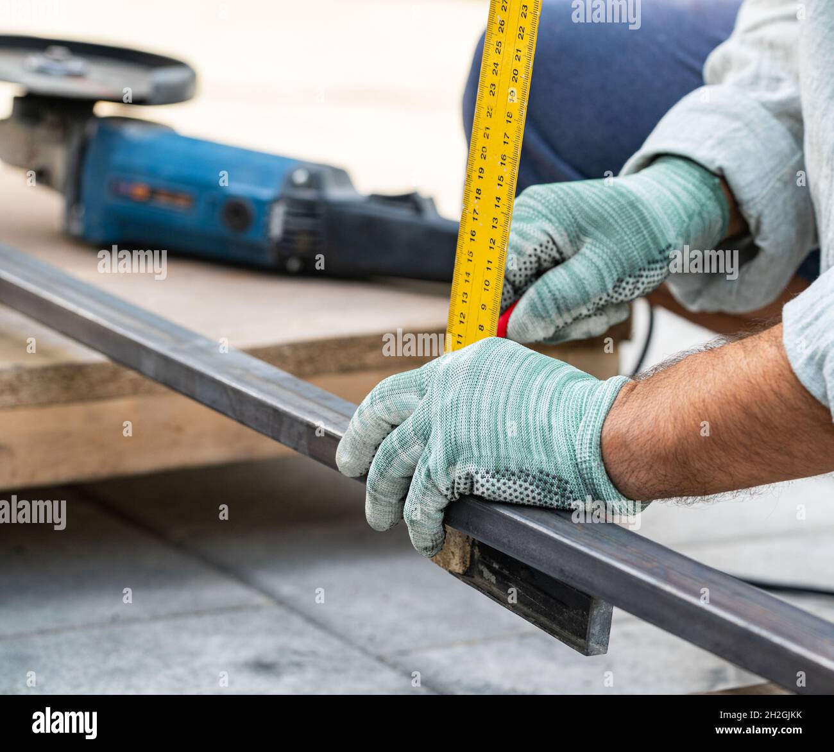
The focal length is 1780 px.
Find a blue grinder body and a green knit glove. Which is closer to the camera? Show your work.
Blue grinder body: pixel (247, 208), depth ≈ 136.4 cm
Green knit glove: pixel (481, 437), depth ≈ 84.6 cm
Depths: 84.6 < 136.4
Answer: green knit glove
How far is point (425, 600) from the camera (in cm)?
121.3
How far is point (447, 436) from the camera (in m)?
0.85
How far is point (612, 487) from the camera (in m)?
0.85
